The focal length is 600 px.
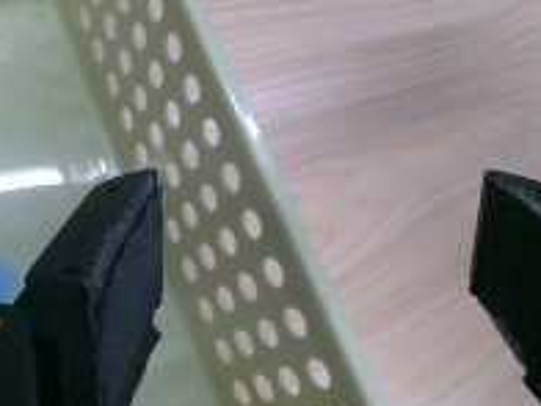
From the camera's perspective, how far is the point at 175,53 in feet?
0.606

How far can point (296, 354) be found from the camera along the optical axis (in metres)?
0.174

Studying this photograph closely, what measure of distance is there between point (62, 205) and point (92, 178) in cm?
1.6

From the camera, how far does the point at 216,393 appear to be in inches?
8.67

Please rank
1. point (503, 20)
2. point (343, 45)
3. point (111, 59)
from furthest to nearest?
1. point (503, 20)
2. point (343, 45)
3. point (111, 59)

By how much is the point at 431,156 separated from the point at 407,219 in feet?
0.150

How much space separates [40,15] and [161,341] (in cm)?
14.1

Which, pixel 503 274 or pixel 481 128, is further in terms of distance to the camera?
pixel 481 128

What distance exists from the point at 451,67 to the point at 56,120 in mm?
235

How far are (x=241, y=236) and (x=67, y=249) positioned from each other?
0.354 feet

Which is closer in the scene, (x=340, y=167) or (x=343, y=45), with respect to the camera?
(x=340, y=167)

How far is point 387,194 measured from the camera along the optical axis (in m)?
0.297

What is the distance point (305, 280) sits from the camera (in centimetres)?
16.2

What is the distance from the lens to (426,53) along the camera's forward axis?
351mm

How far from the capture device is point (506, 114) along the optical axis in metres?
0.365

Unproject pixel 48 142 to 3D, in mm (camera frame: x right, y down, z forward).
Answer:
(-85, -23, 227)

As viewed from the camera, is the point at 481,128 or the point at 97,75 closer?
the point at 97,75

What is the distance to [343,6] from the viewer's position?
333 millimetres

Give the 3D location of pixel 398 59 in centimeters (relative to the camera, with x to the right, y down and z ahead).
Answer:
(7.3, -8.2, 33.9)

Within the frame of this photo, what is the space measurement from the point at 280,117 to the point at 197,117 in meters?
0.106

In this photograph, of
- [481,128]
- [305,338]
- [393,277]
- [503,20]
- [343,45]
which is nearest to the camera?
[305,338]

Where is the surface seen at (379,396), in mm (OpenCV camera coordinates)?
(28, 50, 156)

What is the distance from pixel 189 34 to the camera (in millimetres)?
176
